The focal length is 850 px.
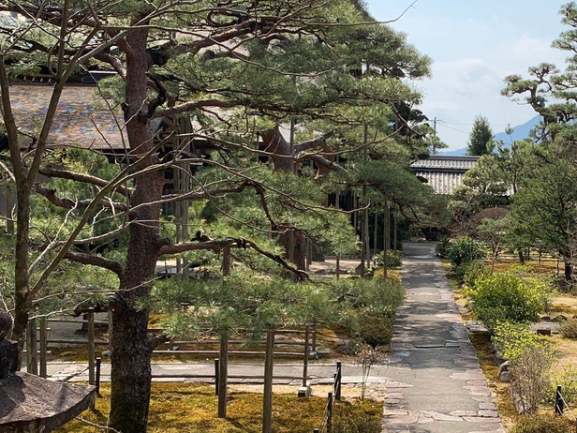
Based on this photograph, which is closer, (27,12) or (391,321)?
(27,12)

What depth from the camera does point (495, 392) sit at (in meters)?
14.2

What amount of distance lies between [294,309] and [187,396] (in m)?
5.81

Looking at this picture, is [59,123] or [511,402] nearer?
[511,402]

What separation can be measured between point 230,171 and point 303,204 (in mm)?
1616

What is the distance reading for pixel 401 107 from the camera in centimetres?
3926

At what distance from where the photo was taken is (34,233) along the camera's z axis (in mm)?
9451

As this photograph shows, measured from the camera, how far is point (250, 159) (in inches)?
439

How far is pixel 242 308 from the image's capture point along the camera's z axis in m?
9.17

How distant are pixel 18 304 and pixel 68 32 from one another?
2051 mm

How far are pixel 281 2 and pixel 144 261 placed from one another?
3.61 metres

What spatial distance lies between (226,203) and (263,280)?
247 cm

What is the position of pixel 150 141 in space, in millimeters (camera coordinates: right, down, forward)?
(-1495, -811, 9360)

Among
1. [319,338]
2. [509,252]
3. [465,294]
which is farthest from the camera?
[509,252]

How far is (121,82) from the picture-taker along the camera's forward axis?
42.0 feet

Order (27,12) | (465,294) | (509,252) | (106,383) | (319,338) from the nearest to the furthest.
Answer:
(27,12) < (106,383) < (319,338) < (465,294) < (509,252)

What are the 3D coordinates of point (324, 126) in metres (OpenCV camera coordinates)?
(0.88, -2.14, 20.56)

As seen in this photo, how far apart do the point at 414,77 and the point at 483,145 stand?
1943 inches

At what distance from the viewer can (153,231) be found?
10850mm

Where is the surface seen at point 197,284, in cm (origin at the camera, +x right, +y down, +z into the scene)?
(-101, 76, 941)

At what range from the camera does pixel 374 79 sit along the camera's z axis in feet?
45.6

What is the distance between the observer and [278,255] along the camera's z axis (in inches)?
429
